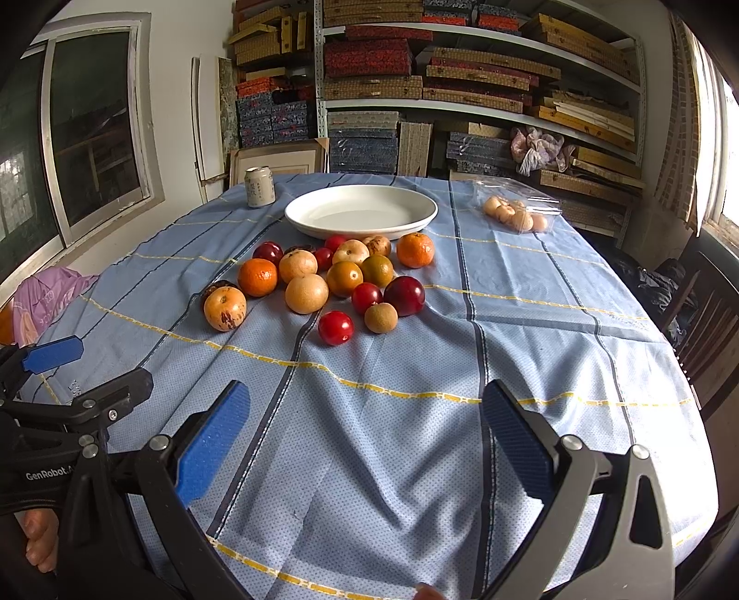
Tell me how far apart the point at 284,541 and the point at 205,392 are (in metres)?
0.140

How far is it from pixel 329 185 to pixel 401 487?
2.445 feet

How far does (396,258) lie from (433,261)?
50 mm

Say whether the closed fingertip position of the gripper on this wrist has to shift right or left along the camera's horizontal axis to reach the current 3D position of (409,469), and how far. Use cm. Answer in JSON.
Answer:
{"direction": "right", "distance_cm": 2.8}

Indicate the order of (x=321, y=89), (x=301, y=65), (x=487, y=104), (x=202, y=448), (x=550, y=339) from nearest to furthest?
(x=202, y=448), (x=550, y=339), (x=487, y=104), (x=321, y=89), (x=301, y=65)

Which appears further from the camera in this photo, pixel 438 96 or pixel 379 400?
pixel 438 96

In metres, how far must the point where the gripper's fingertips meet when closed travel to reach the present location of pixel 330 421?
0.081

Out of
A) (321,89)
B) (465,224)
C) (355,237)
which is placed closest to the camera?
(355,237)

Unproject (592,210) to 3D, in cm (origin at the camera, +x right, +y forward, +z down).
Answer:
(127.9, 114.7, -52.2)

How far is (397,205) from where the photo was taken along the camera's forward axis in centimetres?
53.8

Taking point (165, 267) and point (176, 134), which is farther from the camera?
point (176, 134)

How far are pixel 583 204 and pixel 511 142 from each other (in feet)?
1.733

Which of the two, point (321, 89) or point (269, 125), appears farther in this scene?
point (269, 125)

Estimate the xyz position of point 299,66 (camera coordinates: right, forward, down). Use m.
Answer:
(-0.455, 1.404, -1.636)

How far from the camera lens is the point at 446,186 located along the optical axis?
0.744 metres

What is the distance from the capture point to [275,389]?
0.214 m

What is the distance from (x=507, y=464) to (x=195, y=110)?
1.929m

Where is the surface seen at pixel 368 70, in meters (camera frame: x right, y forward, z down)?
(0.016, 1.065, -1.167)

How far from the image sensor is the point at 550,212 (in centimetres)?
43.6

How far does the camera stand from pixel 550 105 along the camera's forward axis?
0.971 m

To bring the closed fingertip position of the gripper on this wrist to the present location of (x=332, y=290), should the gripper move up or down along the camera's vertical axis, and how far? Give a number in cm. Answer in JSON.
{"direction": "up", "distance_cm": 5.0}

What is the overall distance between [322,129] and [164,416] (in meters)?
1.639

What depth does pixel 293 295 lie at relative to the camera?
0.915ft

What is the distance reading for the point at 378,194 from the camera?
0.562m

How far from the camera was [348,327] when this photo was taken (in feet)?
0.806

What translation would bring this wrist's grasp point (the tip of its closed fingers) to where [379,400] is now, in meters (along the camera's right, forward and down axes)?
(0.010, 0.077, 0.037)

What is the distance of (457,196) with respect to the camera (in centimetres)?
65.1
